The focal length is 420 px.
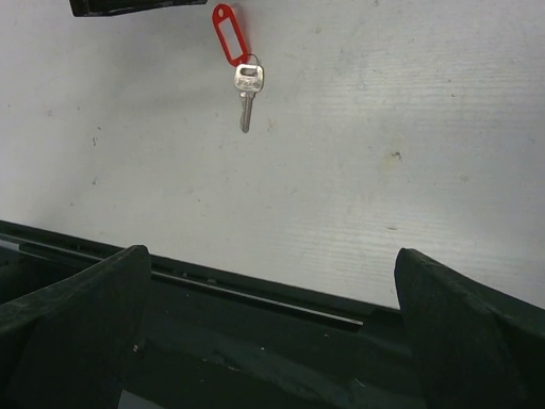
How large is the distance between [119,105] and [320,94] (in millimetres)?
218

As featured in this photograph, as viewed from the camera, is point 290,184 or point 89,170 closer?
point 290,184

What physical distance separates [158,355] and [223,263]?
136 millimetres

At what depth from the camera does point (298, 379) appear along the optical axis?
13.32 inches

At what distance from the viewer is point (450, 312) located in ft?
0.33

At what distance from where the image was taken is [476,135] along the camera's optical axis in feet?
0.82

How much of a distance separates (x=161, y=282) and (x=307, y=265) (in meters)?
0.16

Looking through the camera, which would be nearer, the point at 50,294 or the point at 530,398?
the point at 530,398

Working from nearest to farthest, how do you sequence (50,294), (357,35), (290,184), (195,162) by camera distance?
(50,294), (357,35), (290,184), (195,162)

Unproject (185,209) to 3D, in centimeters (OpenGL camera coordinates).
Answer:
(-7.9, -0.4, -38.4)

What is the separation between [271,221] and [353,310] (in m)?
0.09

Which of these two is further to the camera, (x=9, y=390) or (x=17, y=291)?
(x=17, y=291)

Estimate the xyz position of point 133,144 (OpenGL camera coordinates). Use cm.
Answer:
(-13.5, 5.9, -41.0)

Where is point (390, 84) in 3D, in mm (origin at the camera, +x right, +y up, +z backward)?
(78, 79, -275)

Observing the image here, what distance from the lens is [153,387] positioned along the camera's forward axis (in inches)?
17.07

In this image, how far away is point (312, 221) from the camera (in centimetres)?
31.7

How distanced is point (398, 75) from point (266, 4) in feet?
0.39

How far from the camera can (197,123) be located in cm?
36.5

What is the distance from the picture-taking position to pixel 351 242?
30.2 centimetres

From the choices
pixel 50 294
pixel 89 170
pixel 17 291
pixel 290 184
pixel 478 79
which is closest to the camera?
pixel 50 294

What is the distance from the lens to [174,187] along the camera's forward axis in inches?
15.29

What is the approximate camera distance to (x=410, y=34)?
264mm

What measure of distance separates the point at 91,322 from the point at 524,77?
0.825ft
